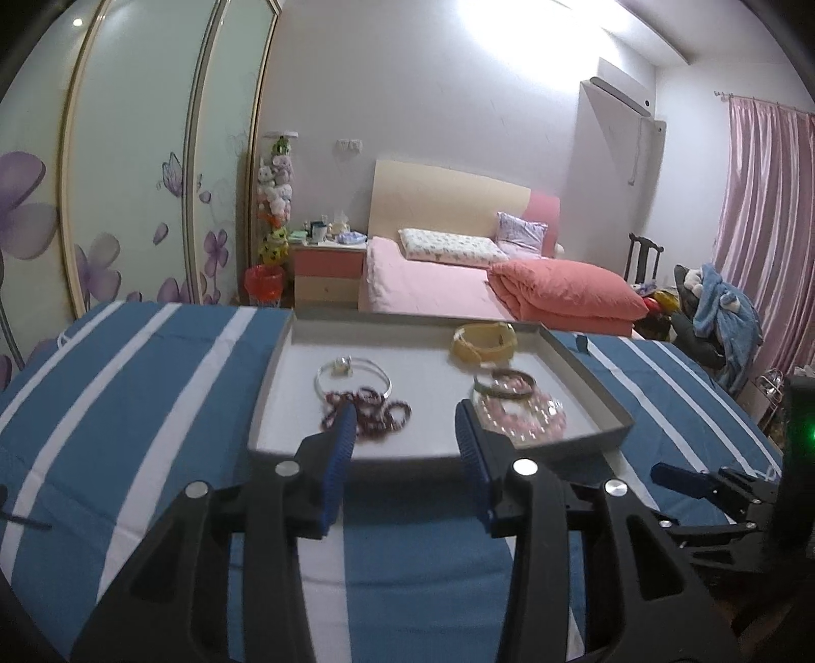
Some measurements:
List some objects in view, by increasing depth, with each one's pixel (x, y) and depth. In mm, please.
- dark green bangle: [494, 391], 283 mm
- silver bangle: [342, 366], 306 mm
- white shallow box: [413, 351], 358 mm
- yellow bracelet: [477, 343], 376 mm
- pink folded quilt: [562, 295], 1153 mm
- pink bed: [390, 282], 1440 mm
- red trash bin: [264, 284], 1767 mm
- white patterned pillow: [419, 245], 1801 mm
- nightstand: [328, 273], 1916 mm
- white patterned pillow: [529, 236], 2124 mm

